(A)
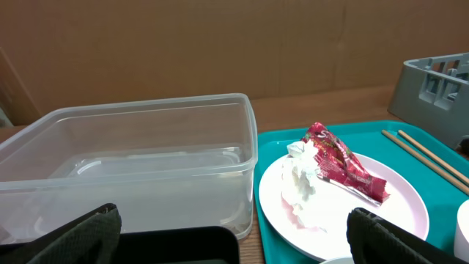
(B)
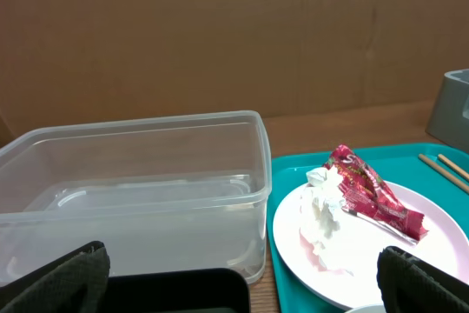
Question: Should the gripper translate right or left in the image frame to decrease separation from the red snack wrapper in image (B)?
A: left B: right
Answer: B

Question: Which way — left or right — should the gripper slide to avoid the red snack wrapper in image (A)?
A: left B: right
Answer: A

